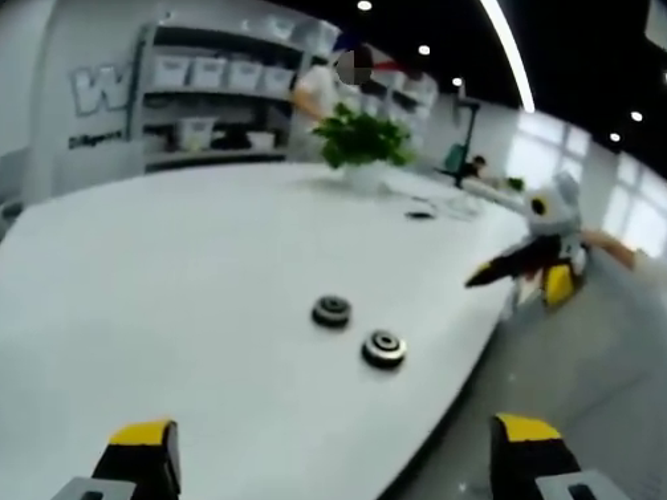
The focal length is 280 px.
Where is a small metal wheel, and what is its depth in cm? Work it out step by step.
Position in the image: (383, 349)
Opposite edges: (367, 340), (401, 363)
Size in pixels = sqrt((401 - 367)**2 + (363 - 340)**2) = 41 px
Real size ~ 4.0 cm
Distance from the camera = focal length * real size / size in pixels = 280 * 4.0 / 41 = 27.3 cm
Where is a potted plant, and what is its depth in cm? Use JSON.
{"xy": [363, 143], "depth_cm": 81.6}
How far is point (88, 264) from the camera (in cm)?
32.2
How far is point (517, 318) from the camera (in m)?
0.334
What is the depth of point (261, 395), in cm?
21.6
